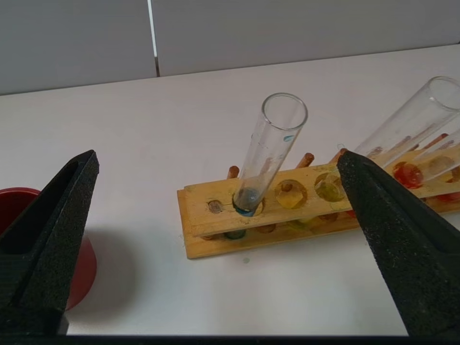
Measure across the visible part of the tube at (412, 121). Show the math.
Real span: about 1.8 cm
Opposite edges: (401, 106), (424, 138)
Apparent span = sqrt((424 - 401)^2 + (138 - 106)^2) = 39 px
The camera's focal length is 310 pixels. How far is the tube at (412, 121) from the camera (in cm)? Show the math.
Depth = focal length * real span / apparent span = 310 * 1.8 / 39 = 14.3 cm
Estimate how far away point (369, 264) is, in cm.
28.0
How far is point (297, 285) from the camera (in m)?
0.272
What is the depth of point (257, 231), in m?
0.282
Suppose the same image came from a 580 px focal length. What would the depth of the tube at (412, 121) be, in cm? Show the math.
Depth = focal length * real span / apparent span = 580 * 1.8 / 39 = 26.8 cm
